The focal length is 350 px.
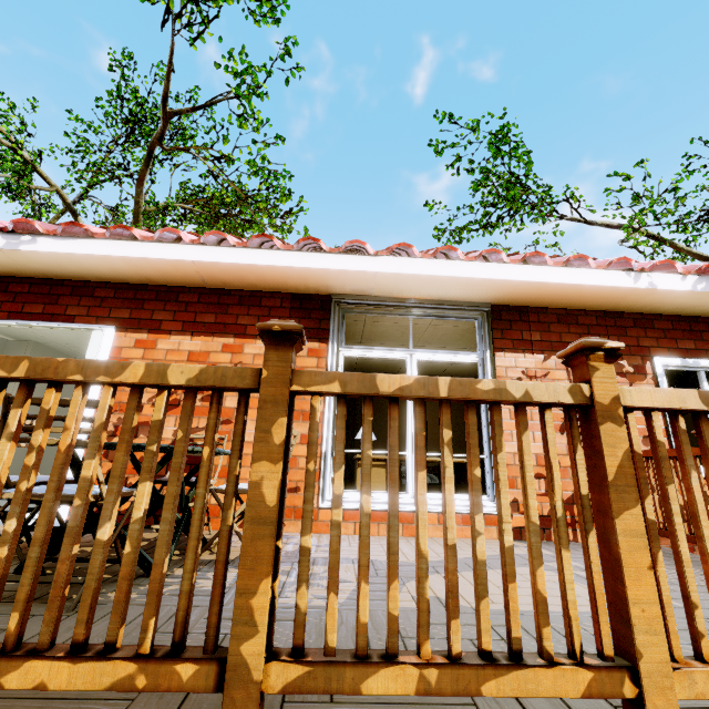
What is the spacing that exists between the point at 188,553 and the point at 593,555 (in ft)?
3.73

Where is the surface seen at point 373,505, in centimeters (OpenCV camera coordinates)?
(20, 159, 373)

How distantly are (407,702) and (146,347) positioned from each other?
415 centimetres

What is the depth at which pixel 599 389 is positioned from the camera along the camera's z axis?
1.14 meters

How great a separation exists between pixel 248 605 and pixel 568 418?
108cm

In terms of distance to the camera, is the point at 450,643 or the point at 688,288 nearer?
the point at 450,643

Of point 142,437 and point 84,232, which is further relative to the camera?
point 84,232

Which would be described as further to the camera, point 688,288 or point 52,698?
point 688,288

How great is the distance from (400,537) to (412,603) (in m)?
1.84

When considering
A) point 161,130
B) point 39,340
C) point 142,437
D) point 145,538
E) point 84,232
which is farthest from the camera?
point 161,130

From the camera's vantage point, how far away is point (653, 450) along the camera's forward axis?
1136mm

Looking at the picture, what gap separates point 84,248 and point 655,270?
21.7 ft

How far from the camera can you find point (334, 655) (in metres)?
0.91

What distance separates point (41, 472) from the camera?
24.1ft

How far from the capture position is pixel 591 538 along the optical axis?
1029 mm

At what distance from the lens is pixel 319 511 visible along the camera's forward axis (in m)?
3.69

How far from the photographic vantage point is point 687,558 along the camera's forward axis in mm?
1026

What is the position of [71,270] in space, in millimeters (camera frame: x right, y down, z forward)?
(-3272, -967, 4098)

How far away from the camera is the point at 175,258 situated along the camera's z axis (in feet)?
12.4

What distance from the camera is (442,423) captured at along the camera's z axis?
1.11 metres

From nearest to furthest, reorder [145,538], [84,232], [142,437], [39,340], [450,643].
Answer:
[450,643]
[145,538]
[142,437]
[84,232]
[39,340]

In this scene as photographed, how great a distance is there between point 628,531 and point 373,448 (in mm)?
7718

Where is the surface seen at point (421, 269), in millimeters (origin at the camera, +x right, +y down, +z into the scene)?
(737, -932, 3896)
